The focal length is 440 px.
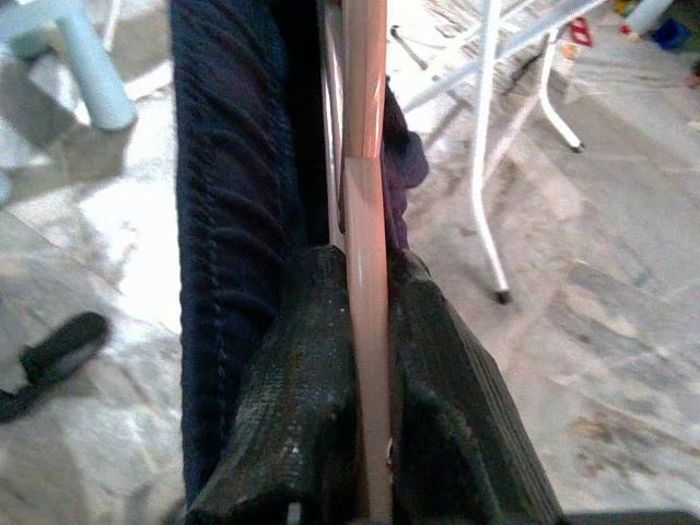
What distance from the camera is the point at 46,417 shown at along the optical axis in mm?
659

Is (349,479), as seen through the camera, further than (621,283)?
No

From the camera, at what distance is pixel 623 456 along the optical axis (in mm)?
832

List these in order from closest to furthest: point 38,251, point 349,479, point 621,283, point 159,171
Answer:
point 349,479 < point 38,251 < point 159,171 < point 621,283

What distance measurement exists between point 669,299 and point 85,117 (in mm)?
1332

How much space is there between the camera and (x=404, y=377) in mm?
61

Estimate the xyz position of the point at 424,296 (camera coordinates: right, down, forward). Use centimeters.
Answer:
(1.2, 0.6, 7.1)

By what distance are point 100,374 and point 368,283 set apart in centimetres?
76.0

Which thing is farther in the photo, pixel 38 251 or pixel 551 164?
pixel 551 164

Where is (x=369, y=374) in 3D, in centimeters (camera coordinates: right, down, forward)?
(0.3, 1.7, 6.7)

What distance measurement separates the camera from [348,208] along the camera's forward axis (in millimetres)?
78

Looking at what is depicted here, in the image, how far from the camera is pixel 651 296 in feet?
3.32

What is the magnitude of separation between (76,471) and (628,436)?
954 millimetres

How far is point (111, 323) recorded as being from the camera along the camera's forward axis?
2.417 feet

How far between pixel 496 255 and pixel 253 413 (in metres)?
0.88

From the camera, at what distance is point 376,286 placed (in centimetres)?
7.2

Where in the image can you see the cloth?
(231, 164)

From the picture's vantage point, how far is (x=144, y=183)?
33.89 inches
